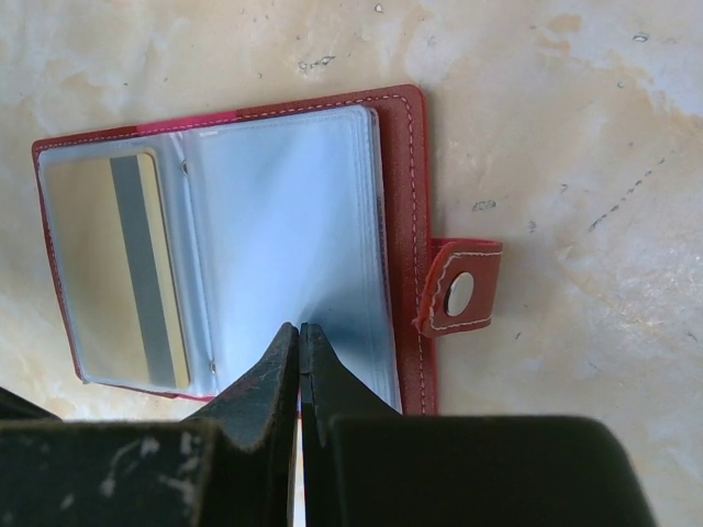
**The spot at pixel (x=91, y=81) and the spot at pixel (x=603, y=294): which one is nearer to the camera?
A. the spot at pixel (x=603, y=294) B. the spot at pixel (x=91, y=81)**
A

**Need depth of the spot at pixel (x=301, y=160) from the camera.
A. 2.3cm B. 7.6cm C. 4.2cm D. 13.8cm**
D

**How far is the spot at pixel (x=231, y=157) from me, looking through this camera?
A. 2.1cm B. 4.0cm C. 7.6cm D. 14.6cm**
D

**Given 20cm, is the spot at pixel (x=450, y=249) nearer the camera than that?
A. No B. Yes**
B

**I need to know: is the spot at pixel (x=257, y=82) over 20cm from the camera?
A. No B. Yes**
A

